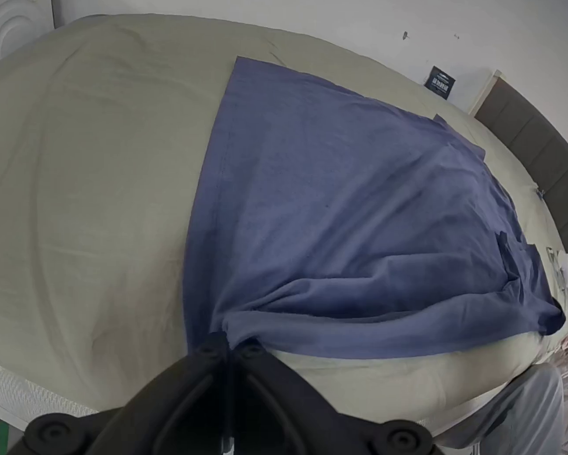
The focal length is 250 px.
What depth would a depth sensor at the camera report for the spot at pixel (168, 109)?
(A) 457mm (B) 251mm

(B)

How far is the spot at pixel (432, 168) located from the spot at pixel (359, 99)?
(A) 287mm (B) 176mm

(B)

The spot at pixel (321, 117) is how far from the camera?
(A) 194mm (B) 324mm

(B)

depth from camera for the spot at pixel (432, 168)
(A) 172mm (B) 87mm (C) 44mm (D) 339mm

(D)

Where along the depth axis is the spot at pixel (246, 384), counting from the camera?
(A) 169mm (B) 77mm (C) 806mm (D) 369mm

(B)

